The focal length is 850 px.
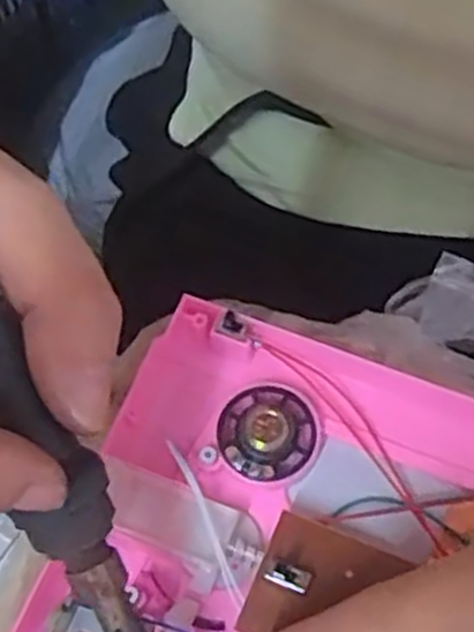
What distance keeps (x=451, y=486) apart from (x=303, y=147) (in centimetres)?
17.7

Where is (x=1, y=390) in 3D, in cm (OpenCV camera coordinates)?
(-4.9, 1.6, 17.4)

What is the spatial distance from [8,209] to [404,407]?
0.131 meters

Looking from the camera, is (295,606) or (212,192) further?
(212,192)

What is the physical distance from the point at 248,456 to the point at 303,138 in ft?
0.571

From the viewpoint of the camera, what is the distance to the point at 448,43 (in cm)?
22.5

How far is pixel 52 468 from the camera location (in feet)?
0.538

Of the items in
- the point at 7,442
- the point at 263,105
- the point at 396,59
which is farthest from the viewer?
the point at 263,105

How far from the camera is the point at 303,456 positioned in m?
0.242

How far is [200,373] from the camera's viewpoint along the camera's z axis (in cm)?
25.7

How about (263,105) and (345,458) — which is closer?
(345,458)

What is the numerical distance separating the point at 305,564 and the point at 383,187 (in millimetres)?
182

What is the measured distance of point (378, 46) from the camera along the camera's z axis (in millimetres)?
238

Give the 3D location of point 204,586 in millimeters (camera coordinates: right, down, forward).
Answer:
(-9, 74, 227)

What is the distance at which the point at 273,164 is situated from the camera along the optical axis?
37.9 cm

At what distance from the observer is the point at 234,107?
0.386 meters

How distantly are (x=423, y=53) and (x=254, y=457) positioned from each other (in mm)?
117

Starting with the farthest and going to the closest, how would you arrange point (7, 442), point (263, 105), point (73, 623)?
point (263, 105), point (73, 623), point (7, 442)

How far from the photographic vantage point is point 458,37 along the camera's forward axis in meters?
0.222

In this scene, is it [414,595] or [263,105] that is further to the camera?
[263,105]

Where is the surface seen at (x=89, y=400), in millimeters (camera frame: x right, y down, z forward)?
(-31, 18, 176)

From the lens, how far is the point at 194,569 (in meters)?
0.229

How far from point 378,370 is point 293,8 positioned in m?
0.105
